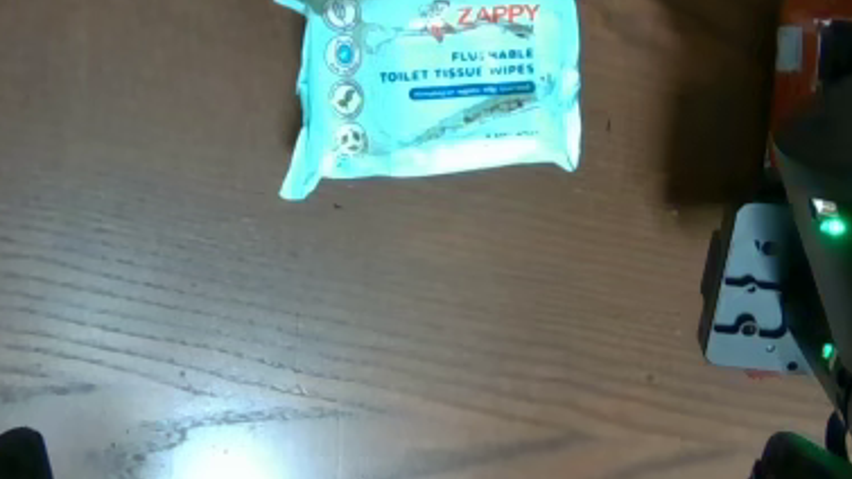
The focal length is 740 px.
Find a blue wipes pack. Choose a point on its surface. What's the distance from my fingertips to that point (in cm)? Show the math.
Where the fingertips would meet: at (388, 473), depth ≈ 9.5 cm
Blue wipes pack: at (439, 86), depth ≈ 27.5 cm
Ahead = object depth − fingertip depth = 27.5 − 9.5 = 18.0 cm
Right of the fingertips ≈ 1.7 cm
Down from the fingertips ≈ -8.1 cm
Straight-line distance = √(ahead² + right² + down²) = √(18.0² + 1.7² + (-8.1)²) = 19.8 cm
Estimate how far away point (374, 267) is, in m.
0.315
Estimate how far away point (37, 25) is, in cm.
27.1
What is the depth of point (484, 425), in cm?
33.9
